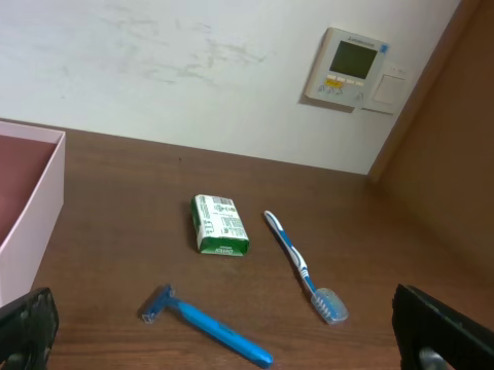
Is the target, the slim blue handle at (195,317), left or right of where the fingers are? left
The slim blue handle at (195,317) — how far ahead of the fingertips along the approach axis in cm? 14 centimeters
In the wrist image, what vertical offset does the slim blue handle at (195,317) have from the end effector's pointing axis in cm? down: 15 centimeters
